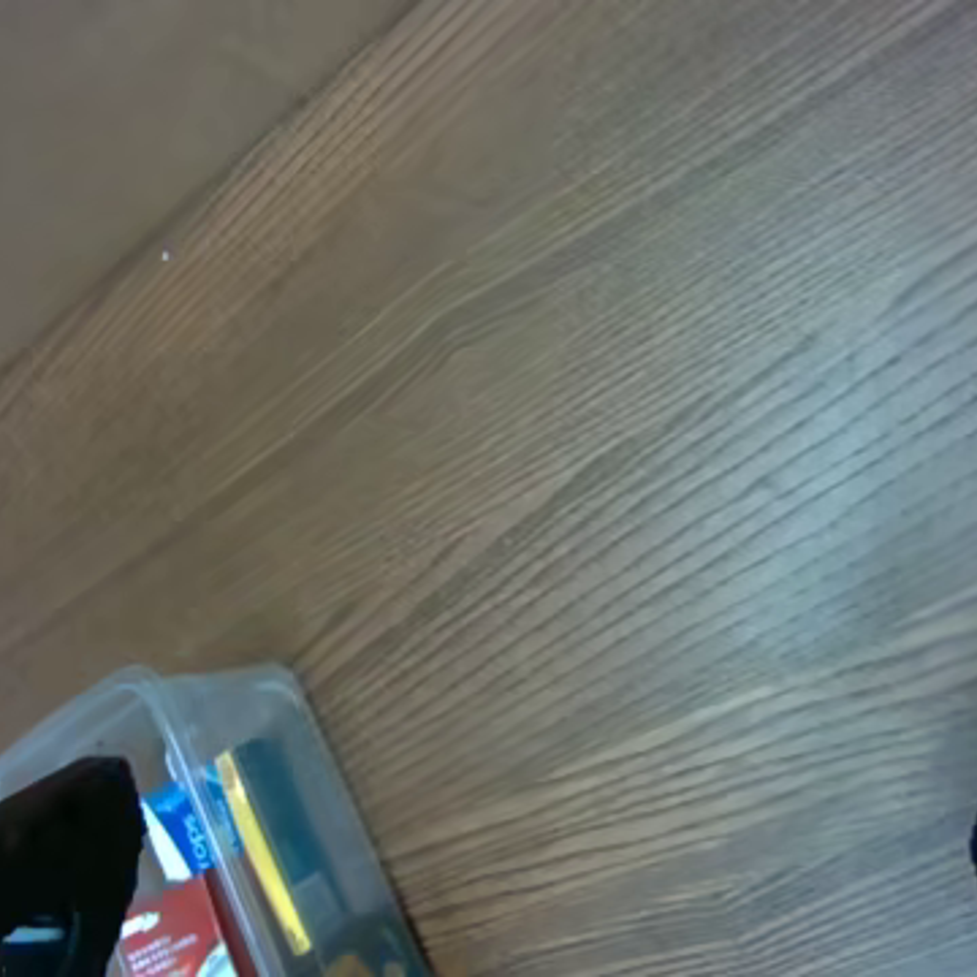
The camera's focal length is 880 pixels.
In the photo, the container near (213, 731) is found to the left of the gripper.
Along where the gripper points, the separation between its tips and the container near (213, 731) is 26 cm.
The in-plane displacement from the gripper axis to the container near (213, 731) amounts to 16 cm to the left and 21 cm down.
